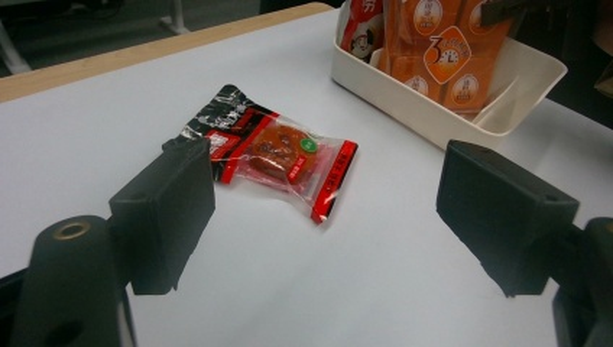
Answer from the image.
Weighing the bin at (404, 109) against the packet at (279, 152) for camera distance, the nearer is the packet.
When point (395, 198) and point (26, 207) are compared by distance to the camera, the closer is point (26, 207).
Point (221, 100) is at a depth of 32.6 centimeters.
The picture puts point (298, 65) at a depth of 43.2 centimeters.
